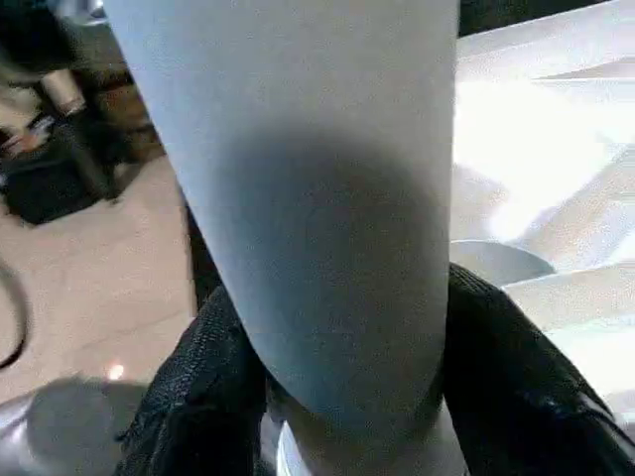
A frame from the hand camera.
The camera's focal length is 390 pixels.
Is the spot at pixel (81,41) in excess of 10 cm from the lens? yes
